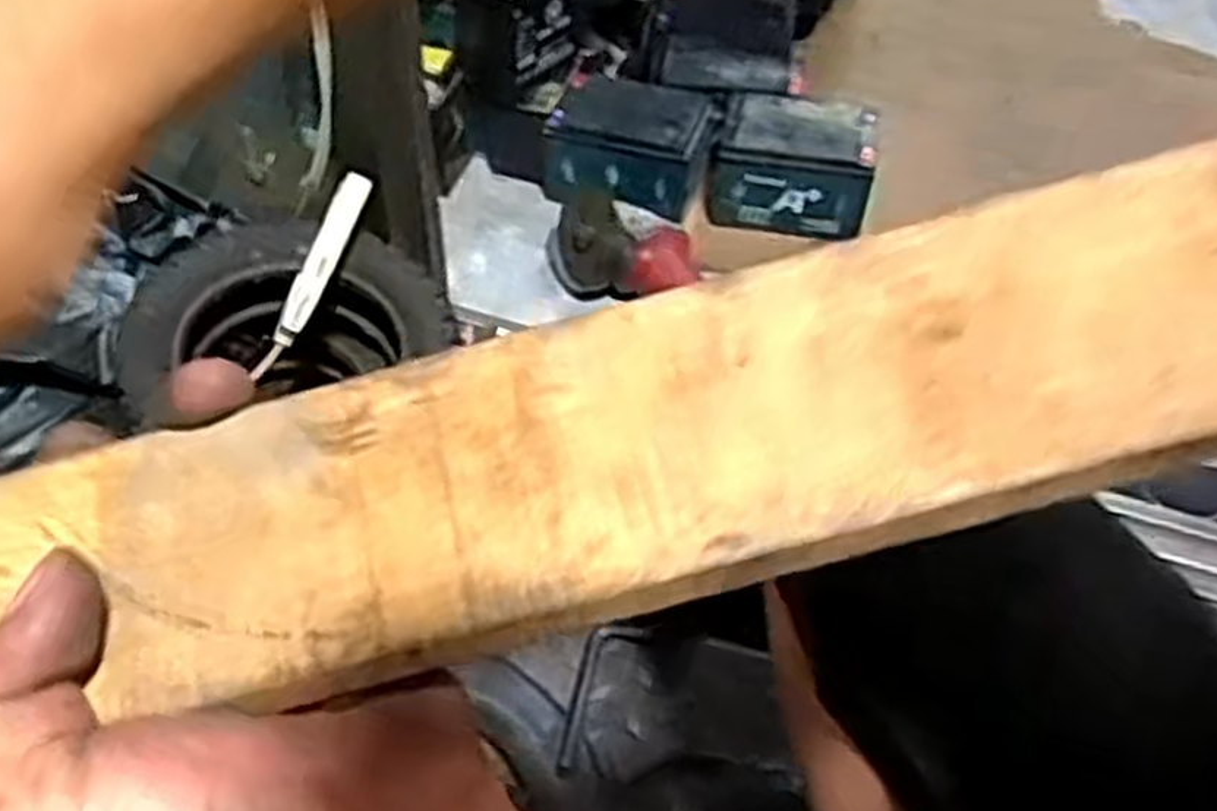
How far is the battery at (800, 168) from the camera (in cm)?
117.9
